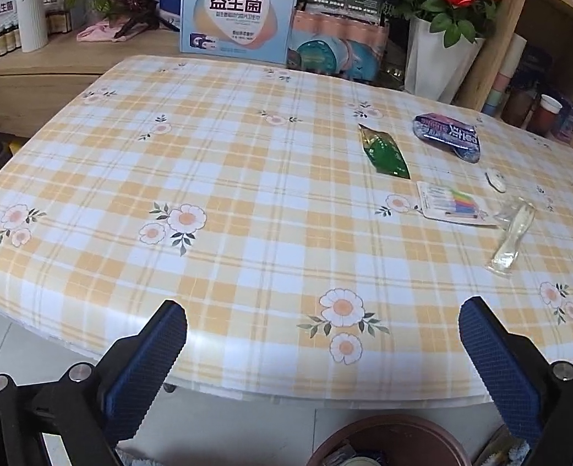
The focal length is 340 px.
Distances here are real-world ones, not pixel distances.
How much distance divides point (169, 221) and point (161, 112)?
22.7 centimetres

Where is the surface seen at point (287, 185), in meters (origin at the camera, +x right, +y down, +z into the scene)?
(0.001, -0.054, 0.385)

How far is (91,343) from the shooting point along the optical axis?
25.1 cm

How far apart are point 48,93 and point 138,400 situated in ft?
3.188

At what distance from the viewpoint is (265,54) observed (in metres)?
0.706

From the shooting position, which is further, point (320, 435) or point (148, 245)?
point (320, 435)

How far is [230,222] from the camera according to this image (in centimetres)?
33.7

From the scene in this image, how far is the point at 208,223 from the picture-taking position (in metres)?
0.332

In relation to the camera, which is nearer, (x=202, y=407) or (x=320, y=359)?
(x=320, y=359)

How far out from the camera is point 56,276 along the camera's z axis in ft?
0.858

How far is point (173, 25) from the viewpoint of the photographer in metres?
0.827

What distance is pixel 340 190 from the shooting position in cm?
39.2

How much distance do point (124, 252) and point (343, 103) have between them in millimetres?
435

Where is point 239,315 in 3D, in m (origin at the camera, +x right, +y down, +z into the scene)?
(-0.039, 0.067, 0.271)

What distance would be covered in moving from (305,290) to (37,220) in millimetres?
297

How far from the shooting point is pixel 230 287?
11.32 inches

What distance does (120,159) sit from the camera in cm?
38.0

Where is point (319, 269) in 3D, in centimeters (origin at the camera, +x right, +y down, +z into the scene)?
(3.0, 3.4, 31.2)

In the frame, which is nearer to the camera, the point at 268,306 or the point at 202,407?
the point at 268,306

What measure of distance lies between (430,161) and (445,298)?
24.4 centimetres

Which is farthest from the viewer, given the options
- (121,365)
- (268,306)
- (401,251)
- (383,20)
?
(383,20)

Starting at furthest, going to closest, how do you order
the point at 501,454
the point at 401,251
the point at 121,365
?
the point at 501,454
the point at 401,251
the point at 121,365

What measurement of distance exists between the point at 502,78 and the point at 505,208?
1.373 ft
